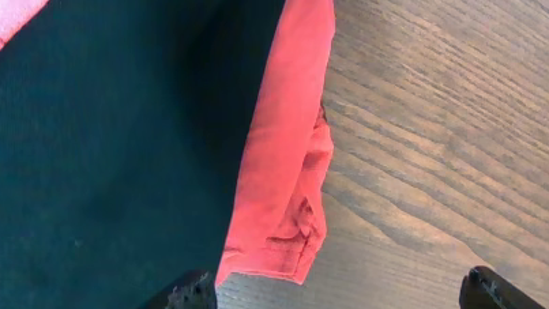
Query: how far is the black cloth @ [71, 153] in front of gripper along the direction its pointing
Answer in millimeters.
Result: I'd say 96 mm.
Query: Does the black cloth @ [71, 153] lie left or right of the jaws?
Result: Pretty sure it's left.
